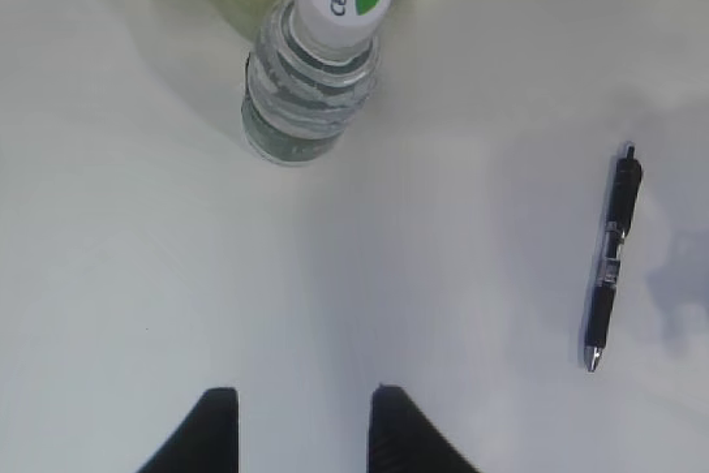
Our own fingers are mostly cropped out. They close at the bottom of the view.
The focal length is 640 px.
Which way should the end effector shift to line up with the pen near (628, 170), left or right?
right
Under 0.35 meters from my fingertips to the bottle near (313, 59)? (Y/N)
Y
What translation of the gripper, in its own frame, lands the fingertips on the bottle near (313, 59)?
0.5 centimeters right, 6.1 centimeters up, 16.7 centimeters forward
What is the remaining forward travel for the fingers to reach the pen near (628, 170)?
31.2 centimeters
